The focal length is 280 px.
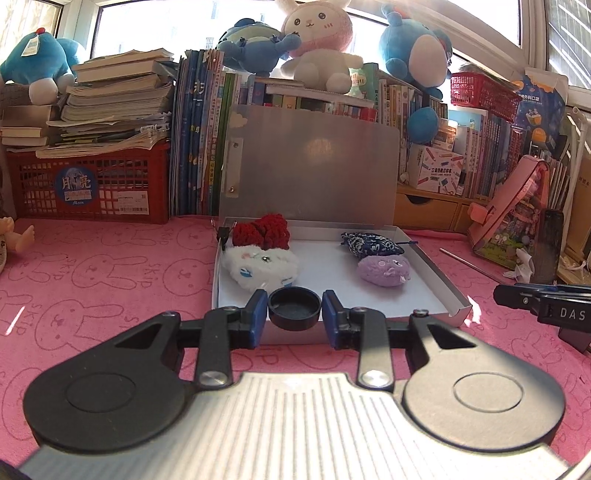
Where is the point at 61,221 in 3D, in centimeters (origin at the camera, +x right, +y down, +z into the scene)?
(-44.3, -2.0, 38.5)

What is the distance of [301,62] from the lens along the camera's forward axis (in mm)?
478

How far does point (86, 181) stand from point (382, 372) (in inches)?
20.78

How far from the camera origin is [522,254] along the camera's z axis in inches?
16.35

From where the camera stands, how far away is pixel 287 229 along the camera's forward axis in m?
0.443

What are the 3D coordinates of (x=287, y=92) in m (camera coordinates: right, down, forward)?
(-0.013, -0.247, 0.442)

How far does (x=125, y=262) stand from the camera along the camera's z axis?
1.061 feet

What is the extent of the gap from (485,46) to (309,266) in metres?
0.876

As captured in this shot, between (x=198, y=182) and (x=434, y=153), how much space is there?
18.82 inches

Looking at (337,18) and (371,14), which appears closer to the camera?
(337,18)

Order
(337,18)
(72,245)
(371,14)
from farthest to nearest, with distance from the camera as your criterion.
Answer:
(371,14) > (337,18) > (72,245)

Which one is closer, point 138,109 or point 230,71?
point 138,109

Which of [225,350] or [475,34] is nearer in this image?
[225,350]

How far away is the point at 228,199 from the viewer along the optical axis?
44.7cm

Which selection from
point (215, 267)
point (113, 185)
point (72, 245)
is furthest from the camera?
point (113, 185)

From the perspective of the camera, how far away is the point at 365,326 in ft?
0.296

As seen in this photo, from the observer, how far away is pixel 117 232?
38.8 cm

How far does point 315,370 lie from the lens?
0.227 metres

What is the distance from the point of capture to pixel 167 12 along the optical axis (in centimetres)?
47.5

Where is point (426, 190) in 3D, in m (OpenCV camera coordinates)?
(0.287, -0.092, 0.554)

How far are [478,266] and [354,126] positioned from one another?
0.368 meters

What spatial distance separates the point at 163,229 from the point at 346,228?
12.16 inches

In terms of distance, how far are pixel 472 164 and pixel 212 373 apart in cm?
69.9
